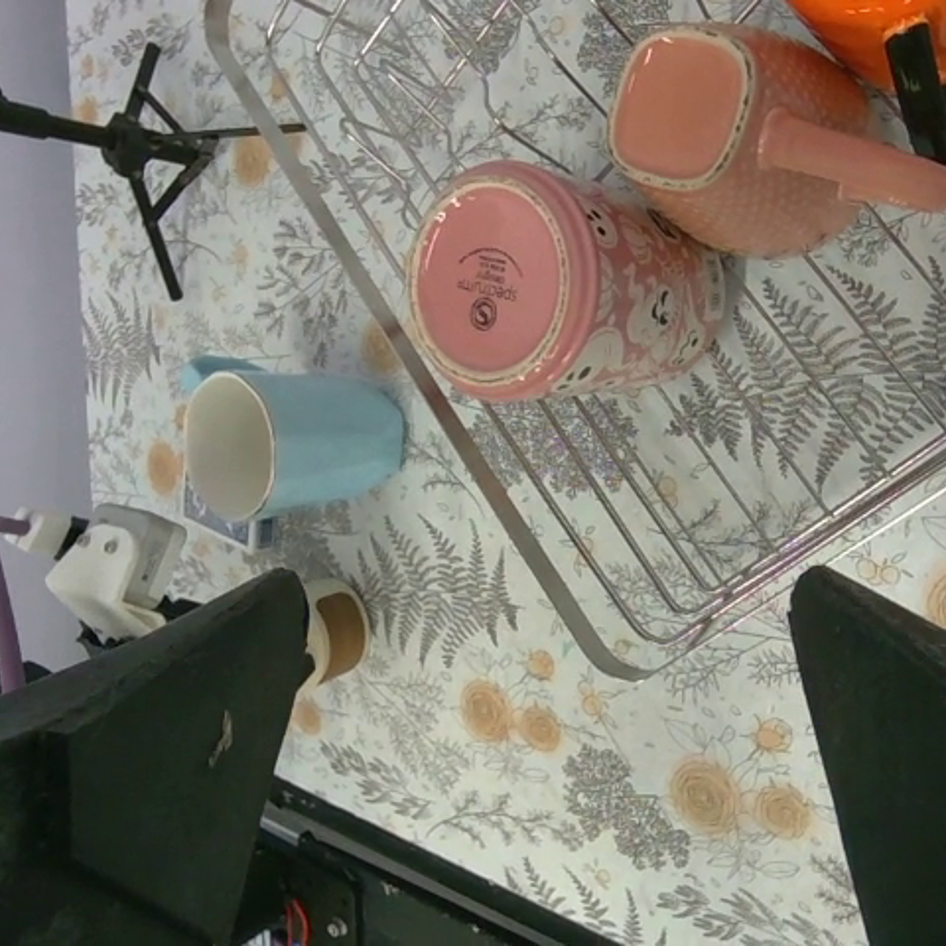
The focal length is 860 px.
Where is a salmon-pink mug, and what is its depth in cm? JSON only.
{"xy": [564, 286], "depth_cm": 28.8}
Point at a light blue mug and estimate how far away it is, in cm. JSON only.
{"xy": [290, 434], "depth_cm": 44.6}
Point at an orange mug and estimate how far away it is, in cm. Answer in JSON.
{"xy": [917, 44], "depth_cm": 25.8}
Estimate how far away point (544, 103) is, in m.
0.453
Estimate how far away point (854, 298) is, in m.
0.375
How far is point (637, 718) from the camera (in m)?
0.464
